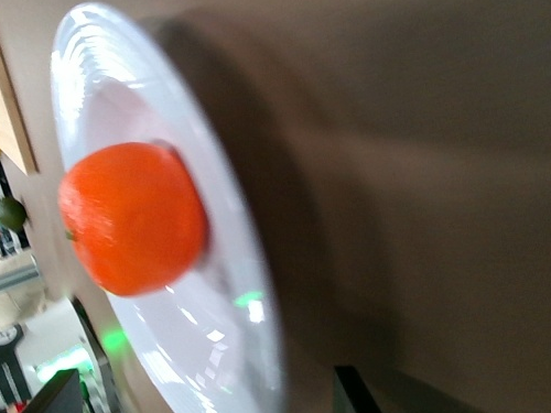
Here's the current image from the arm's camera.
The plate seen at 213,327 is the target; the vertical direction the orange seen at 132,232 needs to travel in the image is down.
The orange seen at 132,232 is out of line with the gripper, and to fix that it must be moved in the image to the right.
